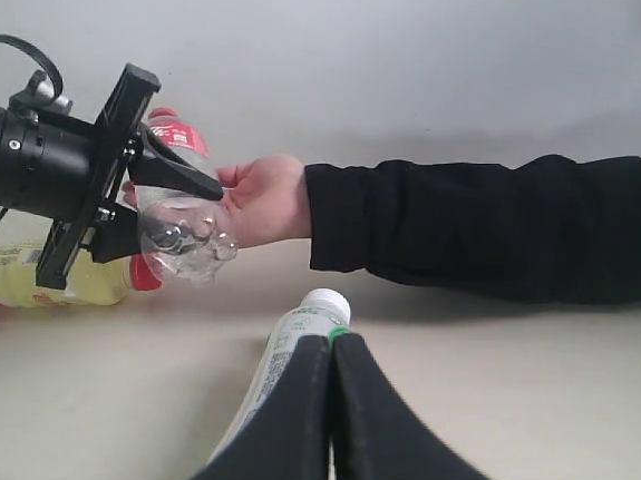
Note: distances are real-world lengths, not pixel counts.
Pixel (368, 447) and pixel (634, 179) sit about 0.42 meters from each other.
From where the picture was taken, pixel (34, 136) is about 0.31 meters away.
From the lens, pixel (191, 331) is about 0.48 meters away.
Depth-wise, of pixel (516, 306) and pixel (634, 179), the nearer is pixel (634, 179).
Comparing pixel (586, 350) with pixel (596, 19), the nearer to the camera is pixel (586, 350).
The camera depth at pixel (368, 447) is 0.08 meters.
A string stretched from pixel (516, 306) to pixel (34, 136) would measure 0.39 meters.
